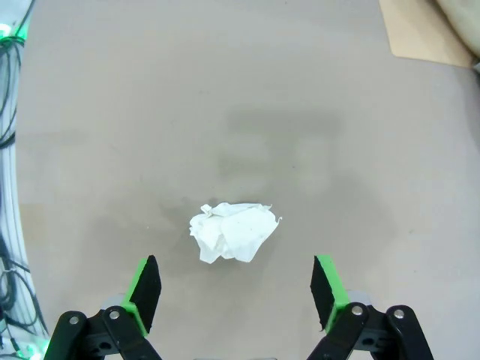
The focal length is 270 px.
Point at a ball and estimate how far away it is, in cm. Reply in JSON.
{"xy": [232, 232], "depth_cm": 16.8}
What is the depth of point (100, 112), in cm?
20.0
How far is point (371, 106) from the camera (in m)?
0.18
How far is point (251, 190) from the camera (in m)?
0.20
